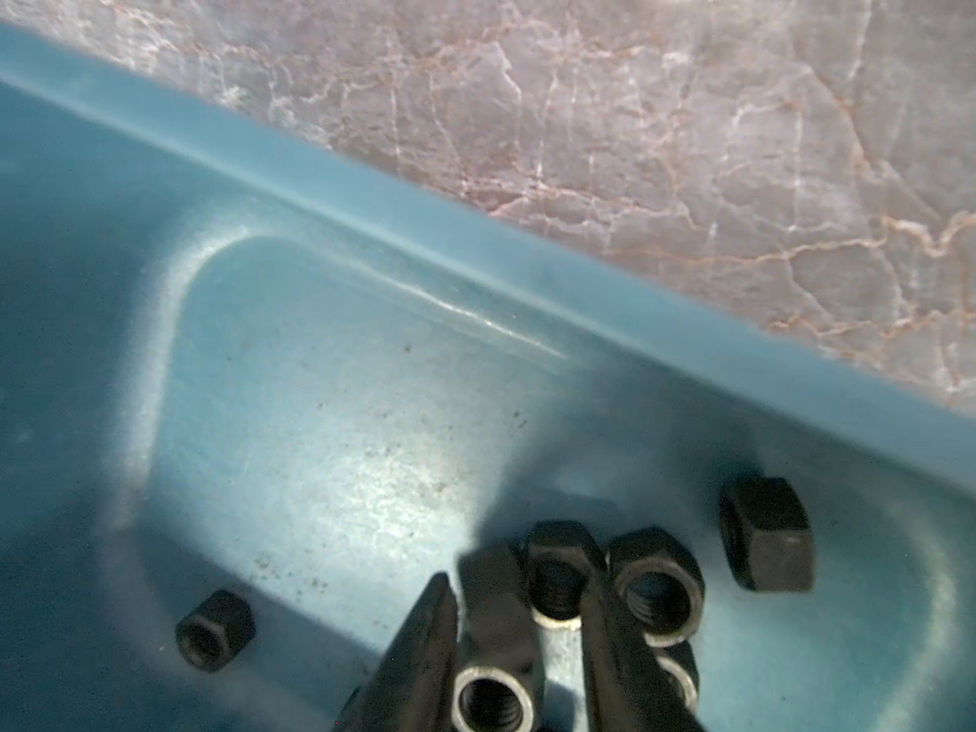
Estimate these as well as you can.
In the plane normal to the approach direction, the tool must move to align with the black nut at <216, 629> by 85 millimeters left and 28 millimeters down.
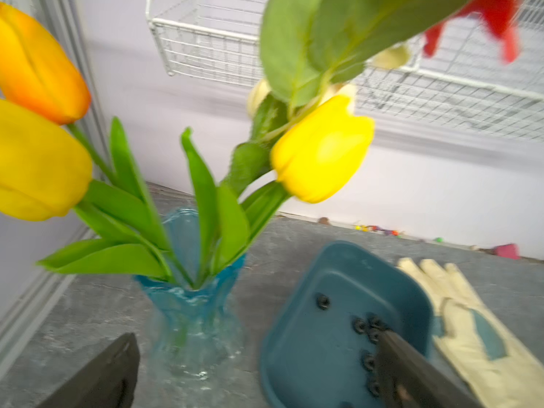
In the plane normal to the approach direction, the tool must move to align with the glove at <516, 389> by 345 millimeters right and 257 millimeters down.
